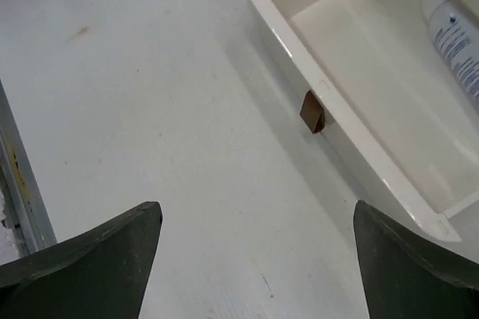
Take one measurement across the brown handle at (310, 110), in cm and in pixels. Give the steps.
Physical span ≈ 2.9 cm
Edge pixels: (303, 99), (323, 128)
Apparent span = √((323 - 303)² + (128 - 99)²) = 35 px
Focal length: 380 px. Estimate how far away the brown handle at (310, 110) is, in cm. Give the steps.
Depth = focal length · physical span / apparent span = 380 · 2.9 / 35 = 31.5 cm
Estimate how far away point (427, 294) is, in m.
0.082
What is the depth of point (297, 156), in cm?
33.8
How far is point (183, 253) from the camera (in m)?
0.331
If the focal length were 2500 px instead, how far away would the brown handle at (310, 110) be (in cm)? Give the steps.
Depth = focal length · physical span / apparent span = 2500 · 2.9 / 35 = 207.1 cm
